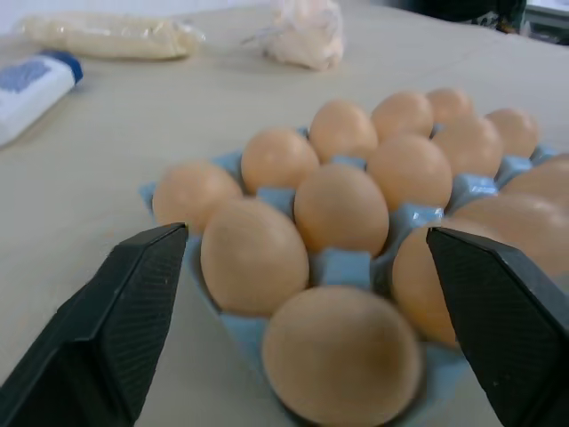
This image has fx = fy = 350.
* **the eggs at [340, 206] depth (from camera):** 5.5 inches
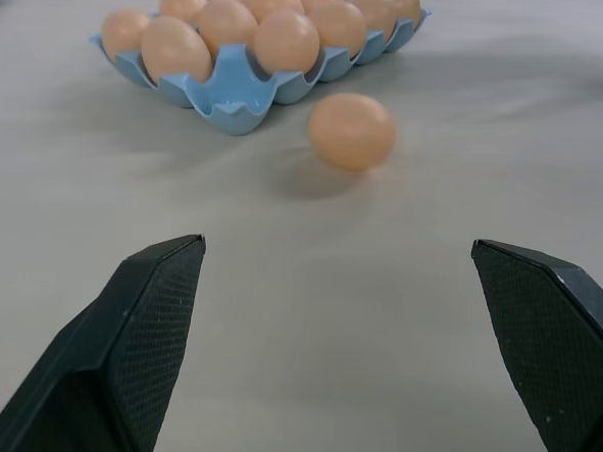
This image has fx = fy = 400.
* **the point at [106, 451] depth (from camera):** 2.4 inches
